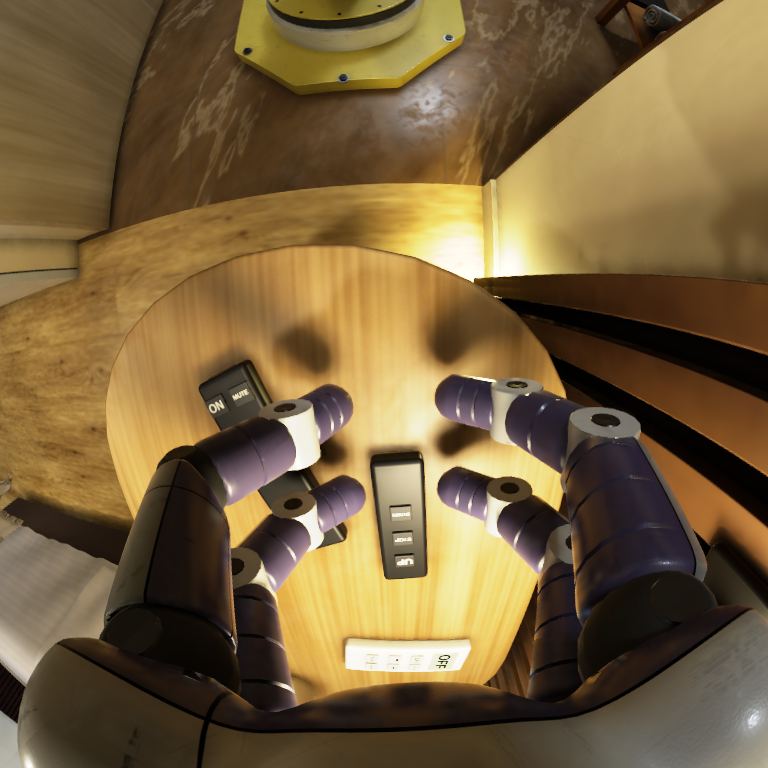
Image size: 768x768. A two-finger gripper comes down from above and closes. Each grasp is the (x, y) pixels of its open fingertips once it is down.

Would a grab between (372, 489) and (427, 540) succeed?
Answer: No

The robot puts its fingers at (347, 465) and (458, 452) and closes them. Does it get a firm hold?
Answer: No

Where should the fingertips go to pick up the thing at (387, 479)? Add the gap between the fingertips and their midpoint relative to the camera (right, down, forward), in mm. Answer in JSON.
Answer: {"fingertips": [[363, 520], [439, 514]], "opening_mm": 57, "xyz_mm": [13, 100, 244]}

